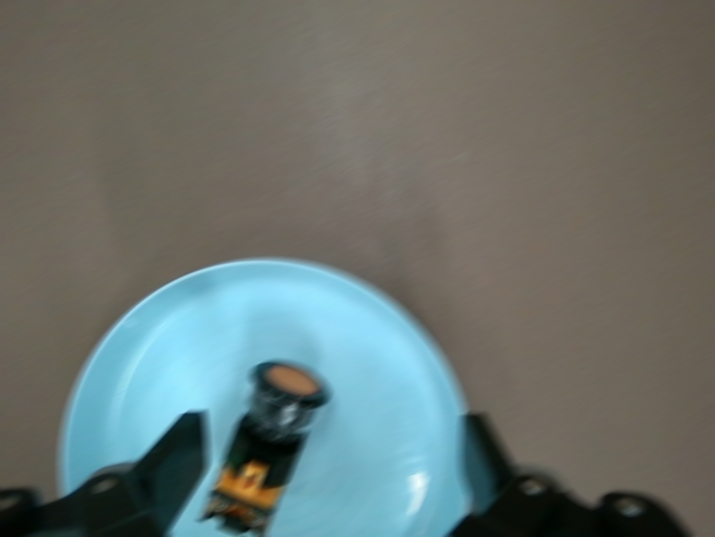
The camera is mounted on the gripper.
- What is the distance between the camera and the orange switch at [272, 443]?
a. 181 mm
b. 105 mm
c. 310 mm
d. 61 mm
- a.
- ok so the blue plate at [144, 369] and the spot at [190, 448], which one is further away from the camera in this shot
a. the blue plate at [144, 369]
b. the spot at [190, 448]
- a.
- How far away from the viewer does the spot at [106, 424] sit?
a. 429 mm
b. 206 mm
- b.
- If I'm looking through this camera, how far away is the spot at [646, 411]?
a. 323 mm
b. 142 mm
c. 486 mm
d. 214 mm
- d.
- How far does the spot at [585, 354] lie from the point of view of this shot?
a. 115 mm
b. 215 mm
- b.
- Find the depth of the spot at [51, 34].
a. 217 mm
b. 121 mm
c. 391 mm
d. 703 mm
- a.
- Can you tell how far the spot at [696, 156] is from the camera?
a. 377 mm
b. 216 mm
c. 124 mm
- b.
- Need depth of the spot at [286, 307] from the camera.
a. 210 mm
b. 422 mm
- a.
